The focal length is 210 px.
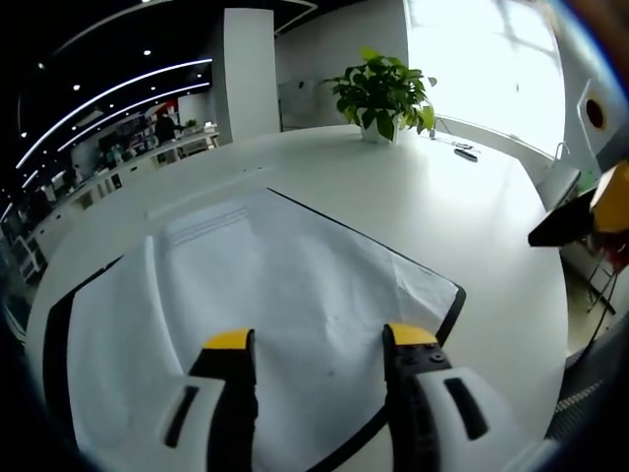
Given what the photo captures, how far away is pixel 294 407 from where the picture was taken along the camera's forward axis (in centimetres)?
8.0

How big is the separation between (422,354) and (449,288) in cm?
8.8

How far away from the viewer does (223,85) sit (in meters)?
1.923

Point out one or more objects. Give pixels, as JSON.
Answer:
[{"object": "window", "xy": [482, 69]}]

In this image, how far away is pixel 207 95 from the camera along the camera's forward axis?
187.35 inches

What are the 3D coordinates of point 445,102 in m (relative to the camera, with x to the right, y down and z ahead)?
(1.313, -1.361, 1.484)

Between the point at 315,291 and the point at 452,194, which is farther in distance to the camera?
the point at 452,194

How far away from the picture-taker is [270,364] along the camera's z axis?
0.101 meters

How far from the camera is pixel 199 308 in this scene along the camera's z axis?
5.20 inches

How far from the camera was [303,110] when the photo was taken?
2.884 meters

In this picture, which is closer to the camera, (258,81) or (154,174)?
(154,174)

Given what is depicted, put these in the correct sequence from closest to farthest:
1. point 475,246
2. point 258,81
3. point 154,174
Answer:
point 475,246 < point 154,174 < point 258,81

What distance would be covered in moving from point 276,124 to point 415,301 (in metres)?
3.135

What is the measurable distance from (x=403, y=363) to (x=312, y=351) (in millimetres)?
58

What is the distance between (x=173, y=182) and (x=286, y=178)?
1.135 feet

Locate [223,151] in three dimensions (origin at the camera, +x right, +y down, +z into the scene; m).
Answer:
(-0.362, -0.326, 0.698)

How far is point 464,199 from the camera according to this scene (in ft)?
0.949

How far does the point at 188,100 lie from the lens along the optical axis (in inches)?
174.60
